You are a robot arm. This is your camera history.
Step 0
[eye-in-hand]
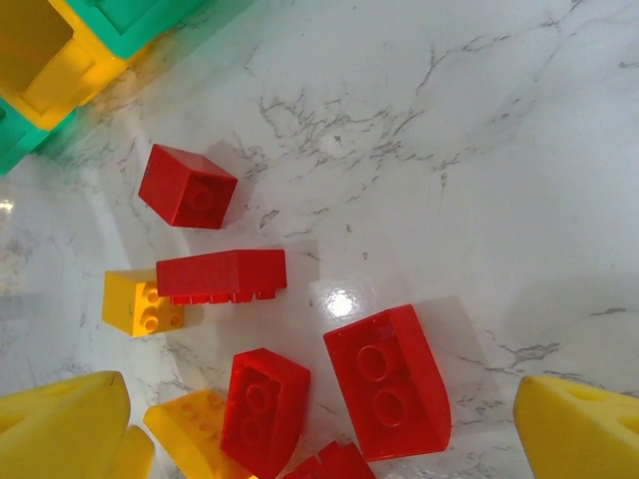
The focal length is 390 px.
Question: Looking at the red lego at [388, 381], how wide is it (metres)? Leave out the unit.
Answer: 0.036

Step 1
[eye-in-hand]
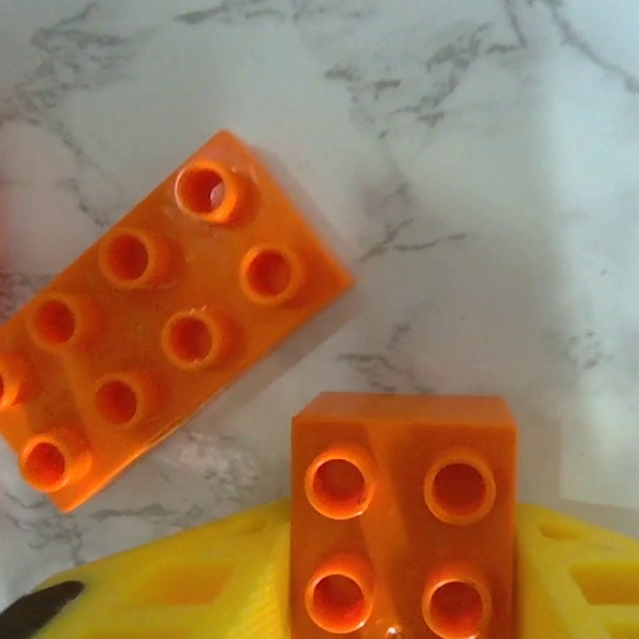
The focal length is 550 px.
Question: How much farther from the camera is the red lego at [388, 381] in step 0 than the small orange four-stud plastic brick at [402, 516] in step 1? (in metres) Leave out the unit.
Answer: 0.063

